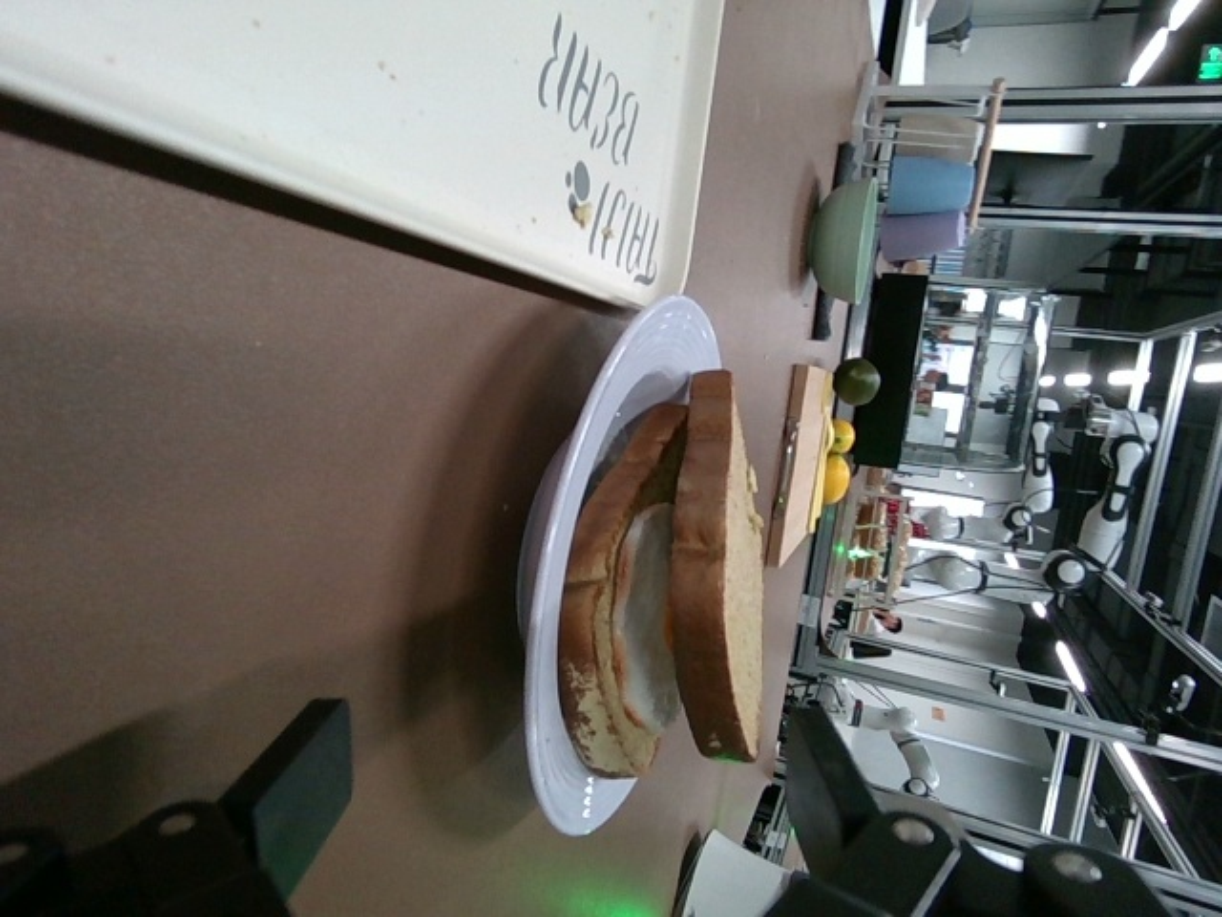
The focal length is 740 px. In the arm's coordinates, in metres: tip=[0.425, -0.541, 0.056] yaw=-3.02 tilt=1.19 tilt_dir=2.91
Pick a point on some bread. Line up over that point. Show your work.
Bread: at (718, 526)
Spot straight below the gripper: (340, 674)
Offset right in the picture ≈ 0.113 m
Offset up in the picture ≈ -0.001 m
Picture right, in the arm's axes = (cos(yaw), sin(yaw)) = (cos(-3.02), sin(-3.02)) = (-0.993, -0.121)
Picture up, in the arm's axes = (-sin(yaw), cos(yaw)) = (0.121, -0.993)
Move = offset right * picture right + offset up * picture up = 0.113 * (-0.993, -0.121) + (-0.001) * (0.121, -0.993) = (-0.112, -0.013) m
New position = tip + move = (0.425, -0.541) + (-0.112, -0.013) = (0.313, -0.554) m
Distance to move = sqrt((-0.112)^2 + (-0.013)^2) = 0.113 m
Lined up before the move (within 0.02 m)? 0.113 >= 0.02, so no
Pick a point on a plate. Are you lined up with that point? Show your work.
Plate: at (669, 344)
Spot straight below the gripper: (340, 674)
Offset right in the picture ≈ 0.166 m
Offset up in the picture ≈ 0.048 m
Picture right, in the arm's axes = (cos(yaw), sin(yaw)) = (cos(-3.02), sin(-3.02)) = (-0.993, -0.121)
Picture up, in the arm's axes = (-sin(yaw), cos(yaw)) = (0.121, -0.993)
Move = offset right * picture right + offset up * picture up = 0.166 * (-0.993, -0.121) + 0.048 * (0.121, -0.993) = (-0.159, -0.068) m
New position = tip + move = (0.425, -0.541) + (-0.159, -0.068) = (0.266, -0.609) m
Distance to move = sqrt((-0.159)^2 + (-0.068)^2) = 0.173 m
Lined up (within 0.02 m)? 0.173 >= 0.02, so no
